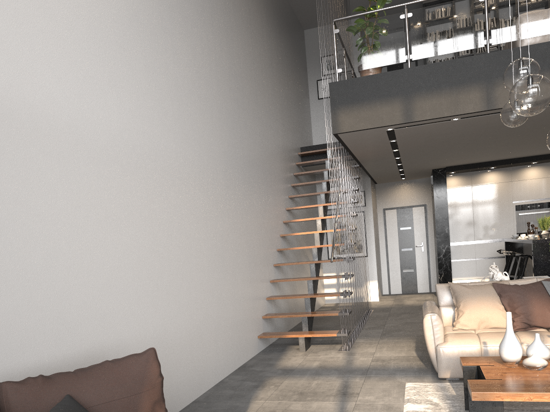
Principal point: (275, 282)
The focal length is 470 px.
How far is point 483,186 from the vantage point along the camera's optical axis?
9504mm

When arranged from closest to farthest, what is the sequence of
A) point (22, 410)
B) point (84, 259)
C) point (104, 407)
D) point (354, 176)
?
point (22, 410)
point (104, 407)
point (84, 259)
point (354, 176)

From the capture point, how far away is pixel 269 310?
264 inches

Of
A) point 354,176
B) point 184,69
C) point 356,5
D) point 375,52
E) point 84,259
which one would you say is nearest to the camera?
point 84,259

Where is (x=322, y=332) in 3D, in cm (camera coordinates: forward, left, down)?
(603, -61, 64)

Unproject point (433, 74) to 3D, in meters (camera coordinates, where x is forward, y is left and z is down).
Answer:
(5.24, -1.76, -2.32)

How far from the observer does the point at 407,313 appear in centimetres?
826

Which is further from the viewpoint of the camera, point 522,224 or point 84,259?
point 522,224

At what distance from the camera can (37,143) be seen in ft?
9.02

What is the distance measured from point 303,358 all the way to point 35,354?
138 inches

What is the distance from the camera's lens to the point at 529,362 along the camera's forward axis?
10.6 ft

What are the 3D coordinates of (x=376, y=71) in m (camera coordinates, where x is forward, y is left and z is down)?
(5.73, -1.23, -2.58)

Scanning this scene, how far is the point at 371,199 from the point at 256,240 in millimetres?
4535

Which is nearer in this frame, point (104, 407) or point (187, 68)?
point (104, 407)

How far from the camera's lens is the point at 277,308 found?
7.09 meters

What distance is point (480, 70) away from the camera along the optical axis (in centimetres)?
510

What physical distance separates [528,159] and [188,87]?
23.0 ft

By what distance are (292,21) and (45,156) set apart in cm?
790

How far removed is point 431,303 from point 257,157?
3.17 meters

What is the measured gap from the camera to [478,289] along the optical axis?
4702 millimetres

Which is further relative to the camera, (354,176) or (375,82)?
(354,176)

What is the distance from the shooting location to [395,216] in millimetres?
11072

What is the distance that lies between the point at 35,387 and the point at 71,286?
1015mm
